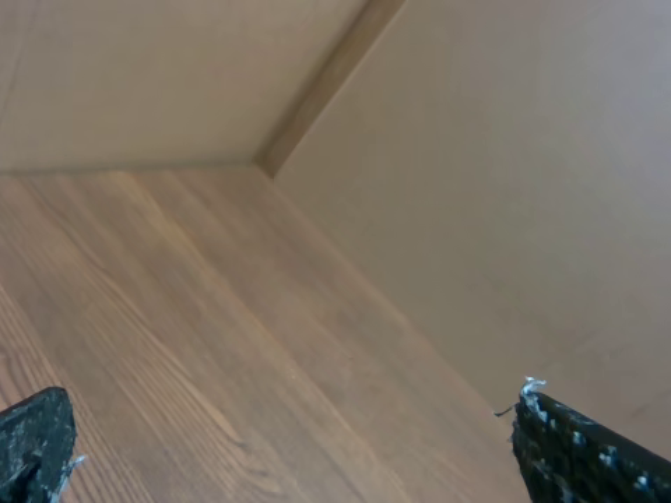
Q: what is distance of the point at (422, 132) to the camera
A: Estimated at 904 millimetres.
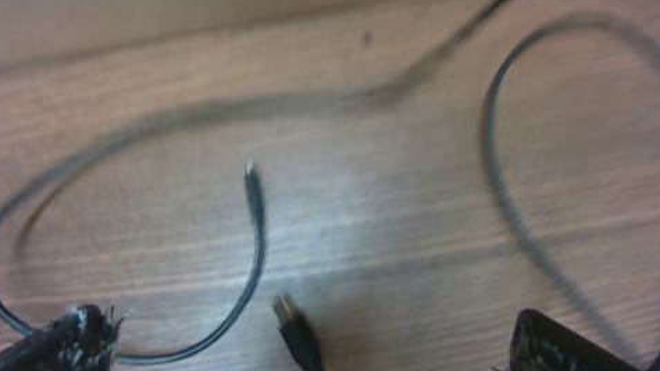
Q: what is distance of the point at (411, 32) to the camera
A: Estimated at 293 millimetres.
